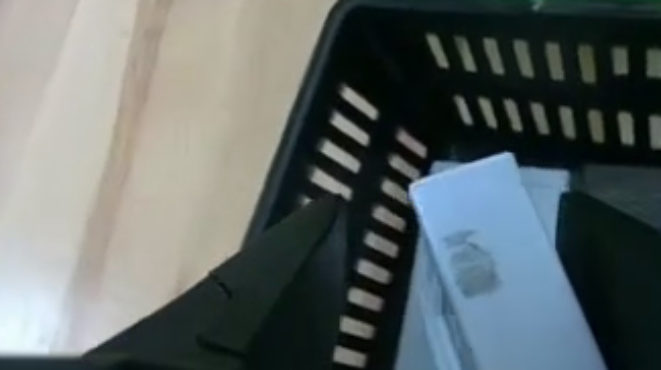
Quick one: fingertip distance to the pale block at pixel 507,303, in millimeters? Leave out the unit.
16
